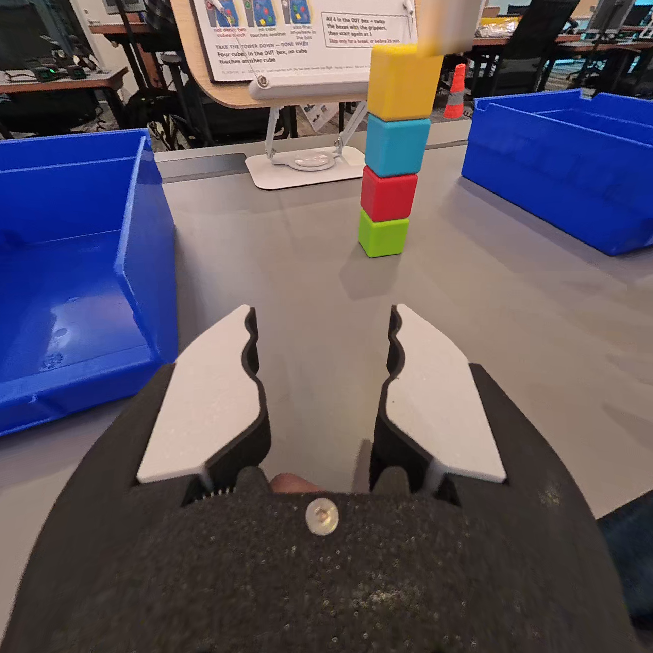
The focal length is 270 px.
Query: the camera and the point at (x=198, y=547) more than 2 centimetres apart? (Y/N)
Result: Y.
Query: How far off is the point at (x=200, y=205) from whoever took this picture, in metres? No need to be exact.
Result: Approx. 0.40 metres.
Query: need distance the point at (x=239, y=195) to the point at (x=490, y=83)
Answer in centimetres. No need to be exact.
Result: Approx. 303 centimetres.
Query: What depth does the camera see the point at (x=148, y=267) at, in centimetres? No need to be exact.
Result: Approx. 18 centimetres.
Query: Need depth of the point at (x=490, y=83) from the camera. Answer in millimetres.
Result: Approx. 2303 millimetres.
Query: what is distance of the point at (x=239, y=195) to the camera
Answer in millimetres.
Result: Approx. 427 millimetres.
